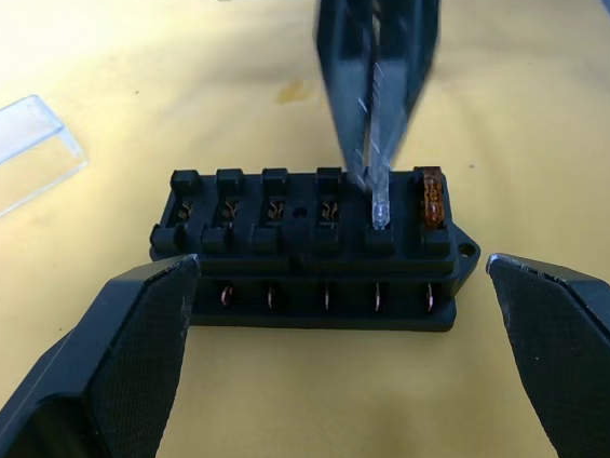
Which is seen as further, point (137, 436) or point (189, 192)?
point (189, 192)

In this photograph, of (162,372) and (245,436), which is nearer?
(162,372)

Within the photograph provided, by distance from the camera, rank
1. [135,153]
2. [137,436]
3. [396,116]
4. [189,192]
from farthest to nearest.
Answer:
[135,153]
[189,192]
[396,116]
[137,436]

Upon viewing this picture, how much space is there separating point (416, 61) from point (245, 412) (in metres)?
0.11

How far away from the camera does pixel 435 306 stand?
0.12m

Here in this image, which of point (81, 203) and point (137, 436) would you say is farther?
point (81, 203)

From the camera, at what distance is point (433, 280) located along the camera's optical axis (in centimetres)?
11.4

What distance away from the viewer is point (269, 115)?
0.651 feet

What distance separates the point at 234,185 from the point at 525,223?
10.0cm

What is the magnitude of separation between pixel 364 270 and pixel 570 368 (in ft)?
0.18

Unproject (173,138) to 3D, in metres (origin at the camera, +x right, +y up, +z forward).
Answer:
(-0.061, 0.041, 0.195)

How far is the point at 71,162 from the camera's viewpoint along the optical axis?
0.19 m

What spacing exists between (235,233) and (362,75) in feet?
0.19

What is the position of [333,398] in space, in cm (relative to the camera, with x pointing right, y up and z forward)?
(0.8, -4.9, 12.2)

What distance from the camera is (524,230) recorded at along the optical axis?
14.5cm

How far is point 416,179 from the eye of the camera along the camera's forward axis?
126 mm

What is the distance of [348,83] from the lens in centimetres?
10.9

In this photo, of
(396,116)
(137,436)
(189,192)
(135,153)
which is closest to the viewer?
(137,436)

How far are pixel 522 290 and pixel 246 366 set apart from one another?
3.20 inches

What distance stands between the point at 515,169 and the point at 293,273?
100 mm

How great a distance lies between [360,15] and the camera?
0.11 m

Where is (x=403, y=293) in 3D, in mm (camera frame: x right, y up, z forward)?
(28, -18, 122)

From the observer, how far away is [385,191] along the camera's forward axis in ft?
0.38
